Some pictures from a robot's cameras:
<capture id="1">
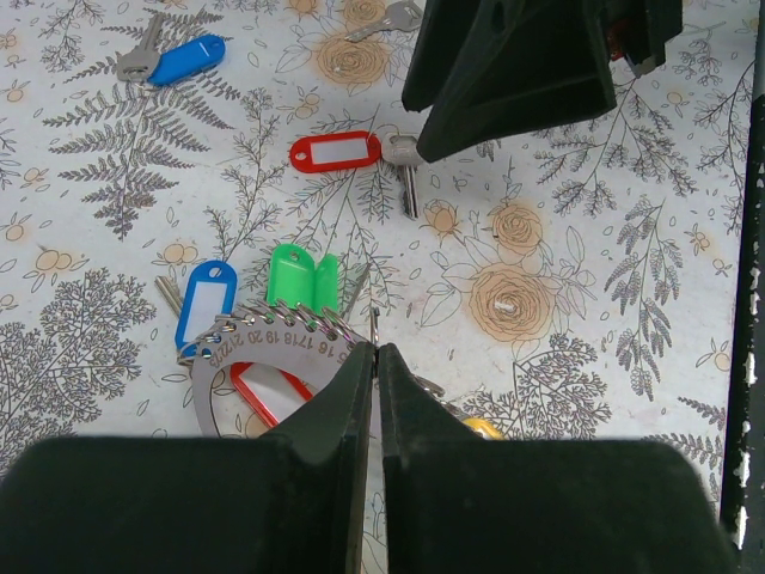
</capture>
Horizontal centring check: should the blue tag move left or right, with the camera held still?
right
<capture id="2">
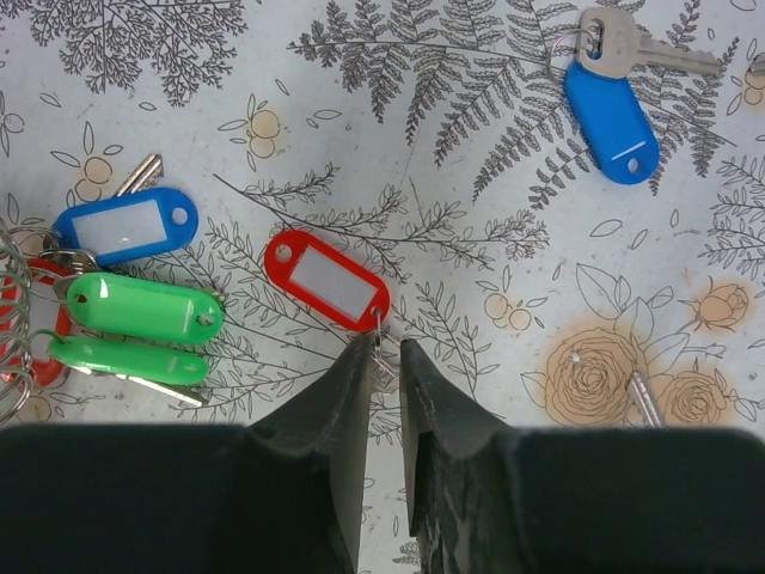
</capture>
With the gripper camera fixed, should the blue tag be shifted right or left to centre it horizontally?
left
